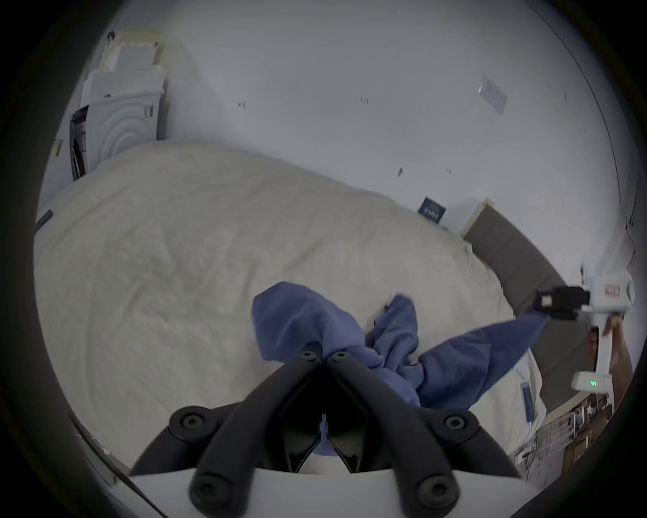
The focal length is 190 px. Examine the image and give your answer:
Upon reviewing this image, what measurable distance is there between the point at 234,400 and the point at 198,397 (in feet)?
0.149

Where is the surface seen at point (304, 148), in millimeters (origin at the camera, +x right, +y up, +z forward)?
(-109, 608, 926)

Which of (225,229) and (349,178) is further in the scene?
(349,178)

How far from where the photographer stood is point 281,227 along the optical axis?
45.1cm

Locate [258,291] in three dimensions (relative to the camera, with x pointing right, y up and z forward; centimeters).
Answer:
(-10.8, -5.3, 30.2)

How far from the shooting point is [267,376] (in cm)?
21.3

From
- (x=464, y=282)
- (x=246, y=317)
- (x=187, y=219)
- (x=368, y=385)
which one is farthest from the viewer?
(x=464, y=282)

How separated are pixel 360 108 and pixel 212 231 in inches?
36.33

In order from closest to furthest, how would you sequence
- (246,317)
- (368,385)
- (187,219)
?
1. (368,385)
2. (246,317)
3. (187,219)

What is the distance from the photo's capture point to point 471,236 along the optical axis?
953mm

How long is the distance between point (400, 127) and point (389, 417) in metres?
1.129

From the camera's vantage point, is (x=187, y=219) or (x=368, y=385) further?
(x=187, y=219)

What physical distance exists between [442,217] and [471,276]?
0.578 metres

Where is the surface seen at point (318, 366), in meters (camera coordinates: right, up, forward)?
(-0.003, -0.052, 0.083)

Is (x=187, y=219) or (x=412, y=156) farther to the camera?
(x=412, y=156)

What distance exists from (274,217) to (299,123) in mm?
716

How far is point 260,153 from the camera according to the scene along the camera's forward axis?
0.955m

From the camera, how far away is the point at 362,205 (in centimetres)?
75.2

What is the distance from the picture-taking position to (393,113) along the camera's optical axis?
0.756 m

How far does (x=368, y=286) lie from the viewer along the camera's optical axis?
0.403 m

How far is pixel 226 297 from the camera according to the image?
10.69 inches

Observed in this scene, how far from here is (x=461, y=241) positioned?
0.922m

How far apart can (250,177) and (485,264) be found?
3.756 feet
